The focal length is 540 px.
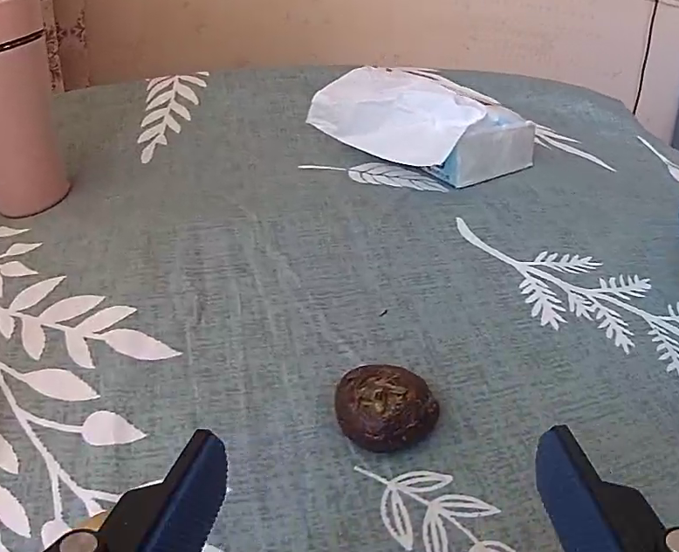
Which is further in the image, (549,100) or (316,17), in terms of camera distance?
(316,17)

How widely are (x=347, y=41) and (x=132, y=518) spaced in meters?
1.27

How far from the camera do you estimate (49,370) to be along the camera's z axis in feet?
0.76

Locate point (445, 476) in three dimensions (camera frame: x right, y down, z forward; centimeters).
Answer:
(4.0, 7.7, 19.4)

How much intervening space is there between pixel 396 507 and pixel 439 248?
0.575 feet

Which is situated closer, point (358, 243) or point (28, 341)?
point (28, 341)

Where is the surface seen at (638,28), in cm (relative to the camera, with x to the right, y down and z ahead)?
(85.9, -74.0, 128.1)

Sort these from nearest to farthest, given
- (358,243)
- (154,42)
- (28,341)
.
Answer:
(28,341)
(358,243)
(154,42)

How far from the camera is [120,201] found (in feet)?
1.20

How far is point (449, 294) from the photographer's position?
0.29 m

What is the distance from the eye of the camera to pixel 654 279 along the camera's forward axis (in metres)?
0.30

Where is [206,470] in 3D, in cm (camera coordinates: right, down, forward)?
(-2.7, 3.8, 10.0)

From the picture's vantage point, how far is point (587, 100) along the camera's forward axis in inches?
21.75

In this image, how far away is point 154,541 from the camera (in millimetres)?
74

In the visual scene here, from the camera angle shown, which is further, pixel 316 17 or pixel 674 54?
pixel 674 54

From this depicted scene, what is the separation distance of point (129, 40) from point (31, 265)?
3.277ft

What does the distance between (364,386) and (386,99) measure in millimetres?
246

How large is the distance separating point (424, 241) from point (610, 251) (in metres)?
0.13

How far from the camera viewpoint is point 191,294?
281mm

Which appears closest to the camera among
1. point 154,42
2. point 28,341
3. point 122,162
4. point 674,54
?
point 28,341

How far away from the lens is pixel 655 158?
467 millimetres

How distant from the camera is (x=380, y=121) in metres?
0.39

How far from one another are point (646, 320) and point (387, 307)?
0.15 m
